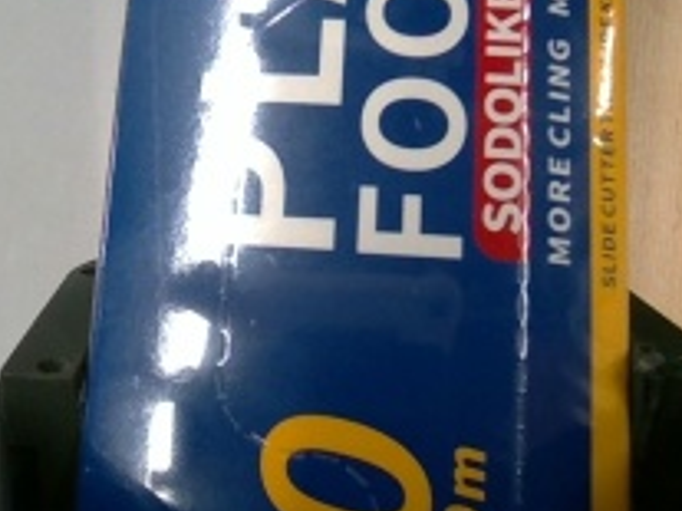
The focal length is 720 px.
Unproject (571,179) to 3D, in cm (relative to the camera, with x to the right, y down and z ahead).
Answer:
(2.4, -0.8, 7.9)

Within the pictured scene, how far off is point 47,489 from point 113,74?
0.123 meters

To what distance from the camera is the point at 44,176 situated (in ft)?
0.544

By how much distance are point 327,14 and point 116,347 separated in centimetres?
4.4

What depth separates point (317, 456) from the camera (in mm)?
71

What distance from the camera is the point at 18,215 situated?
0.535 feet

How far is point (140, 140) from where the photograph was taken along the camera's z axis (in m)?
0.079

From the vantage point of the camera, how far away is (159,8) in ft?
0.270

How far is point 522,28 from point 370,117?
0.064ft

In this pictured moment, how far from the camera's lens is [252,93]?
8.0cm

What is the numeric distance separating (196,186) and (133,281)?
1.2 cm

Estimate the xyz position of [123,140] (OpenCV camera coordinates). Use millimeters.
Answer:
(-25, -13, 79)

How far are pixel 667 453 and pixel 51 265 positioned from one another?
13.4 cm

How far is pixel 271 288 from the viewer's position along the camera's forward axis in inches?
2.95

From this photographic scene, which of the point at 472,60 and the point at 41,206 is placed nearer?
the point at 472,60

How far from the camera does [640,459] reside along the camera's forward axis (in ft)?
0.253

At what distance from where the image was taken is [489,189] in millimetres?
78

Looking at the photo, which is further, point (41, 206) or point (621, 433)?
point (41, 206)

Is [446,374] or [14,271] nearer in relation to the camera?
[446,374]

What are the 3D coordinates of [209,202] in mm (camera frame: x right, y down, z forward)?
(-14, -6, 77)

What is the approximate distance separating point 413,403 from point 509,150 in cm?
2.9
